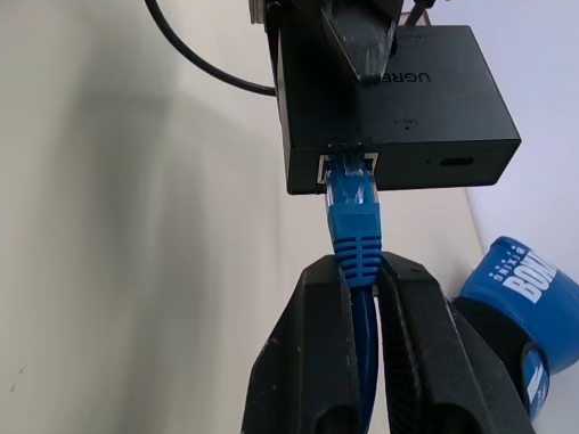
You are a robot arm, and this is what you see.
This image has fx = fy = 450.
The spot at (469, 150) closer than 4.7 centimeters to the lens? no
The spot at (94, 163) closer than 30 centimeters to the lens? yes
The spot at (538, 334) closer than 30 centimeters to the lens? no
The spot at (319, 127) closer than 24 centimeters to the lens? yes
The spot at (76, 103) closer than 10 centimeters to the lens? no
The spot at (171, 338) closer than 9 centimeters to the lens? no
